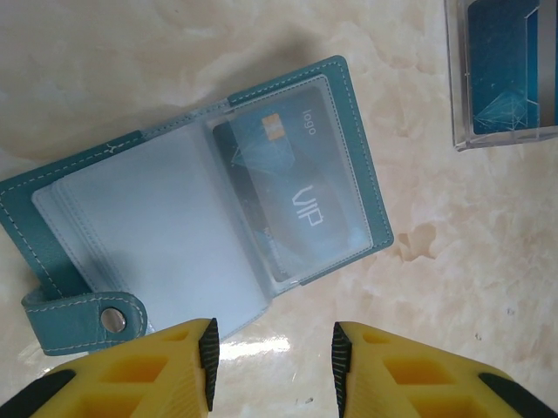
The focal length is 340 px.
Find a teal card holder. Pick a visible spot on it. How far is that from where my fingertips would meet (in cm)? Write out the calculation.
Where the fingertips would meet: at (276, 336), depth ≈ 9.4 cm
Teal card holder: at (255, 143), depth ≈ 15.7 cm
Ahead = object depth − fingertip depth = 15.7 − 9.4 = 6.3 cm
Right of the fingertips ≈ -0.9 cm
Down from the fingertips ≈ -6.6 cm
Distance = √(ahead² + right² + down²) = √(6.3² + (-0.9)² + (-6.6)²) = 9.2 cm
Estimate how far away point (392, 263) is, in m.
0.23
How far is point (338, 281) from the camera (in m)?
0.21
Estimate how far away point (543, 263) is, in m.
0.34
